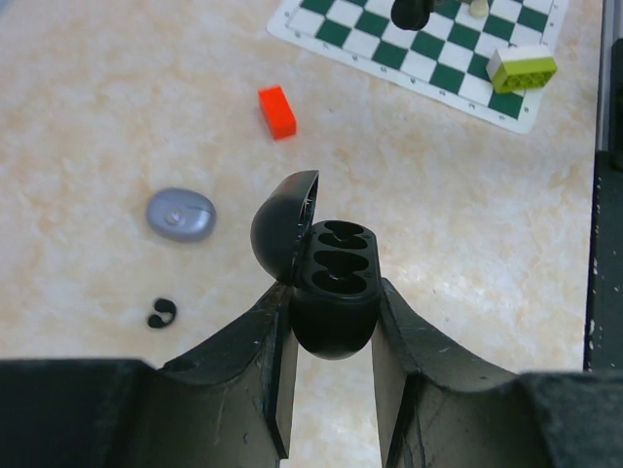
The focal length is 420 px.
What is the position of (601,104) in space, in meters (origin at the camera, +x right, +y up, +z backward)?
(0.351, 0.156, -0.488)

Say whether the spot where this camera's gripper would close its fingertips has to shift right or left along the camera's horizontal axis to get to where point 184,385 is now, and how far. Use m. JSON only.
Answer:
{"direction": "left", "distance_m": 0.021}

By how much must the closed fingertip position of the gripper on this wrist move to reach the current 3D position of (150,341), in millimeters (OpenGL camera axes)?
(-149, -75, -227)

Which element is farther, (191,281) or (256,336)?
(191,281)

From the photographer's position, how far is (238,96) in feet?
1.550

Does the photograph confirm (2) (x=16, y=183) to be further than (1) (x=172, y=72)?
No

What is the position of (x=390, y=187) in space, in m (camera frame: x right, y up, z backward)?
(0.083, 0.048, -0.439)

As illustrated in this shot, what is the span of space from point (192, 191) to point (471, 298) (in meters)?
0.295

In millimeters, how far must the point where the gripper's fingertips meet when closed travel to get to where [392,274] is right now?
267

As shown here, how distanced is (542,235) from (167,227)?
374 mm

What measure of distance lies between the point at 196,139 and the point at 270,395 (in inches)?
16.22

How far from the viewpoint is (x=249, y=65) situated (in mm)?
488

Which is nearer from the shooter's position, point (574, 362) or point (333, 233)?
point (333, 233)

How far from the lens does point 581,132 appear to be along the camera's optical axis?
47.3 cm

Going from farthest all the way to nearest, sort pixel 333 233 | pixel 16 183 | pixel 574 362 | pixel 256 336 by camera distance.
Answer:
pixel 16 183 → pixel 574 362 → pixel 333 233 → pixel 256 336

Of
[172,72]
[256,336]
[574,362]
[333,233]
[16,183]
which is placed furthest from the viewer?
[172,72]

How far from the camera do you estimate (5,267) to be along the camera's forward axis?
15.57 inches

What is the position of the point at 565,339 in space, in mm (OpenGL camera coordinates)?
(242, -101, -387)

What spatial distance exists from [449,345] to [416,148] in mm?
399

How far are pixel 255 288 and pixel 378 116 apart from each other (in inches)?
9.21

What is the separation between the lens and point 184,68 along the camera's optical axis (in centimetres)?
48.3

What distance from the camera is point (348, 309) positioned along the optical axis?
0.339 ft

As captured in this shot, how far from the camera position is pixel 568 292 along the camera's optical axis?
40.4cm

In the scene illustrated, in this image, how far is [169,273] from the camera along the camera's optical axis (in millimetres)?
398

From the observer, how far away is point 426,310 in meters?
0.394

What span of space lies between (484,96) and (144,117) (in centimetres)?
38.5

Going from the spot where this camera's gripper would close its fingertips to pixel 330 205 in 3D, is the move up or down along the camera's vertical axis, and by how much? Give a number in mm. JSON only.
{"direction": "up", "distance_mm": 48}
